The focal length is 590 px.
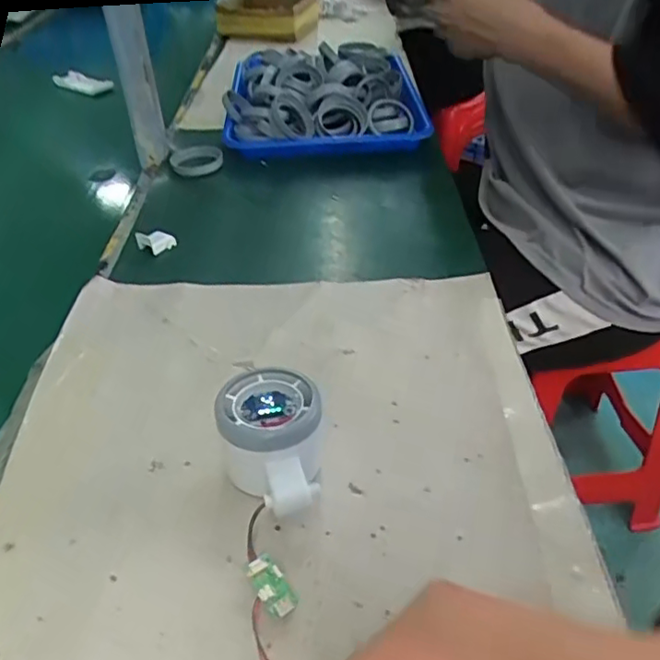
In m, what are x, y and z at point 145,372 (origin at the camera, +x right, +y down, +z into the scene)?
(-0.135, 0.031, 0.433)

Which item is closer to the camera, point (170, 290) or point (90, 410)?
point (90, 410)

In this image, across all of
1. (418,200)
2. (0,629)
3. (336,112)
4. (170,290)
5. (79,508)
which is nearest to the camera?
(0,629)

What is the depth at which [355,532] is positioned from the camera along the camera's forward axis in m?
0.325

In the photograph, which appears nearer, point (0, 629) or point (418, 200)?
point (0, 629)

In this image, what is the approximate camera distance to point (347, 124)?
746mm

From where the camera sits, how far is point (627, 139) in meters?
0.649

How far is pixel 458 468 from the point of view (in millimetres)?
359

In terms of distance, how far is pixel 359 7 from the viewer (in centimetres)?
130.6

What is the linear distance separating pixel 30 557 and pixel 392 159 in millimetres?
556

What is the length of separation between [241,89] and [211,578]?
2.429 ft

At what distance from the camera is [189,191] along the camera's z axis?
653 mm

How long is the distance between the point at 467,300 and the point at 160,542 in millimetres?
303

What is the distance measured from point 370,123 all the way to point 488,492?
0.534 m

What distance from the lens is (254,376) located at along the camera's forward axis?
0.350m

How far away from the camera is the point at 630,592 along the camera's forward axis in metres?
1.111

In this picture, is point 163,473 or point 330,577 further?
point 163,473

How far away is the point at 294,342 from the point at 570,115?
0.435 metres

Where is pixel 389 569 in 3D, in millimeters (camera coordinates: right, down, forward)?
(31, 124, 308)

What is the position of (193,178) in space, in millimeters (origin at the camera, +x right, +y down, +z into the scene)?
(-160, -177, 692)

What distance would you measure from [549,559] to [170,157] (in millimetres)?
618

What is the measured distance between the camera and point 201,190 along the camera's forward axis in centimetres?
64.4

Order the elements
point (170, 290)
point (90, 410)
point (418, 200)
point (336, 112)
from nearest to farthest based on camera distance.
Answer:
1. point (90, 410)
2. point (170, 290)
3. point (418, 200)
4. point (336, 112)
